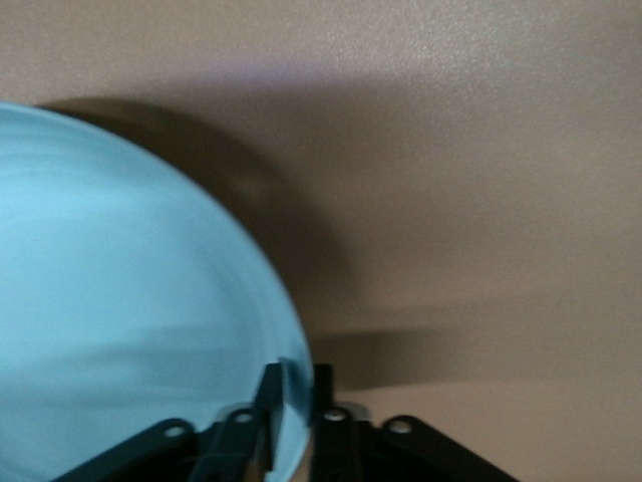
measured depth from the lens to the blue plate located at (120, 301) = 14.8 cm.
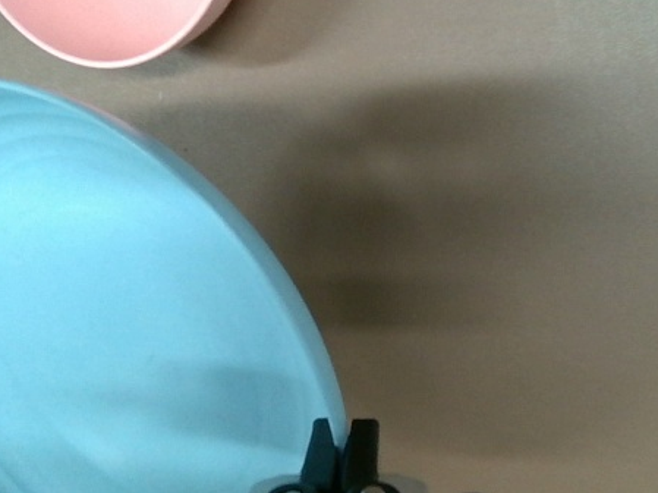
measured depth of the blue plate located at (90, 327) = 19.8 cm.
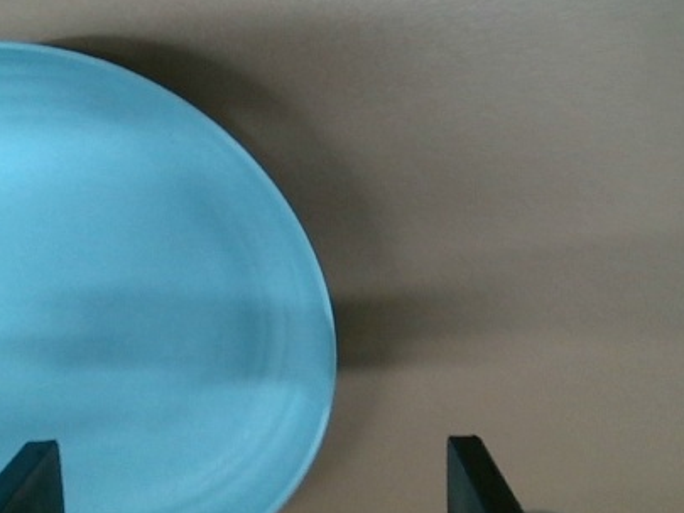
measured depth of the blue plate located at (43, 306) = 22.9 cm.
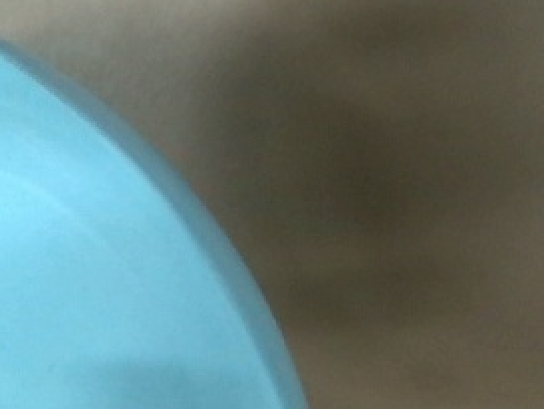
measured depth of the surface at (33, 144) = 17.5 cm.
